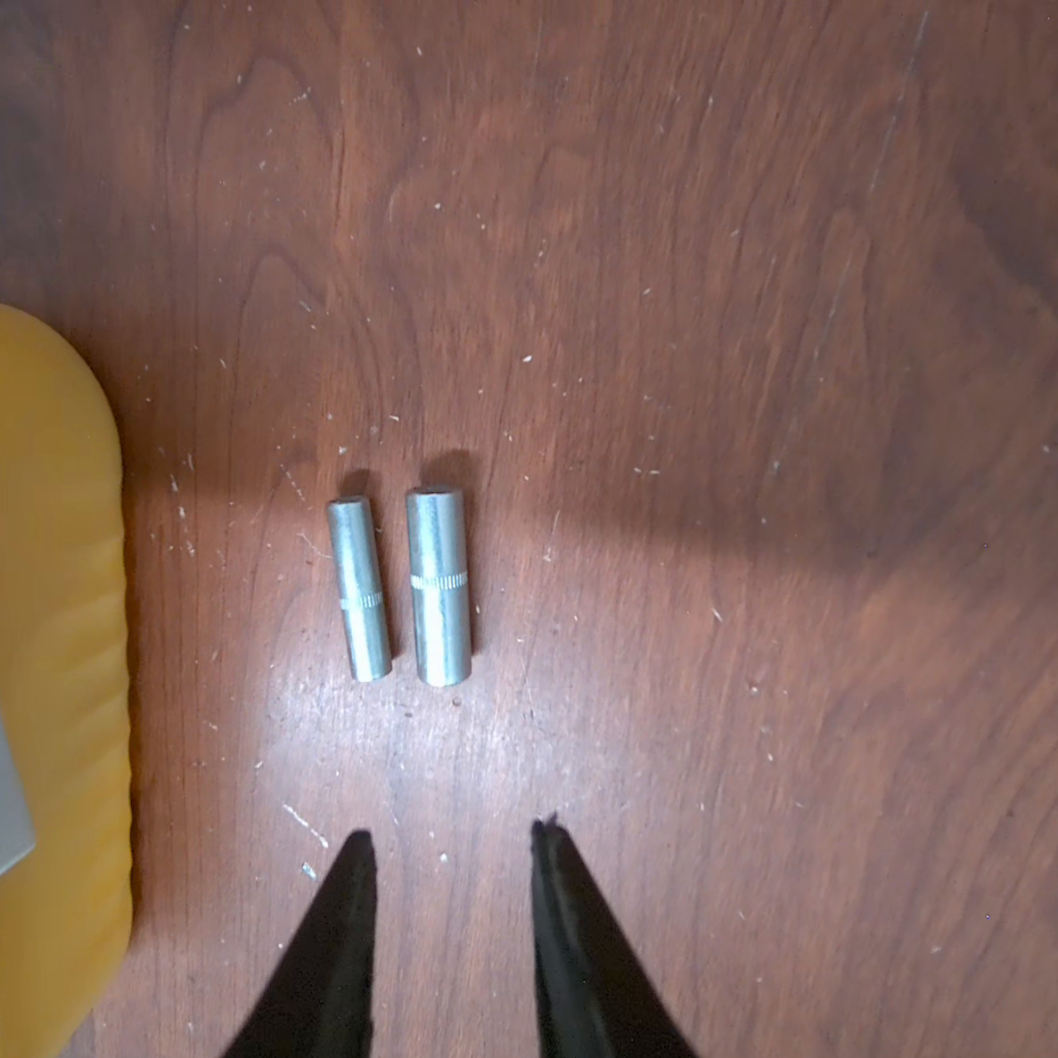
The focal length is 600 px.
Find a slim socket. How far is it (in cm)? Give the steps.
Pixel: (434, 503)
Endpoints: (433, 486), (446, 685)
Size in pixels = sqrt((446 - 433)^2 + (685 - 486)^2) = 199 px
True size: about 4.8 cm
Depth = focal length * true size / size in pixels = 600 * 4.8 / 199 = 14.5 cm
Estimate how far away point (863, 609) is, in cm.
14.0
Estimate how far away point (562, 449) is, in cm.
15.0
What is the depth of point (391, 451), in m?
0.161
